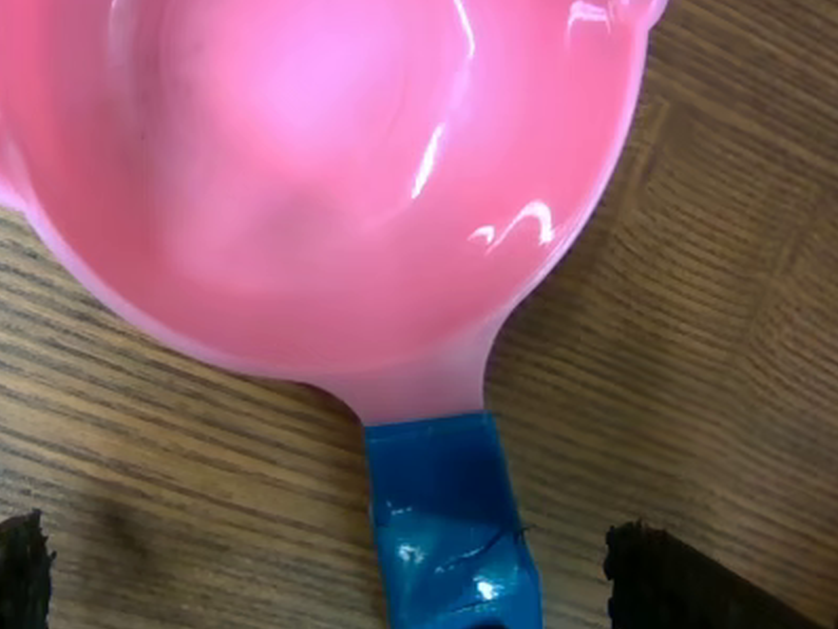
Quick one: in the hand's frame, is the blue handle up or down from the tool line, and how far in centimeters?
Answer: 0.5 centimeters down.
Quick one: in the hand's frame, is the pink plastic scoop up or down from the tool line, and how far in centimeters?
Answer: 5.1 centimeters up.
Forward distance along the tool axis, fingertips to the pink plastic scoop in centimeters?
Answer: 3.6 centimeters.
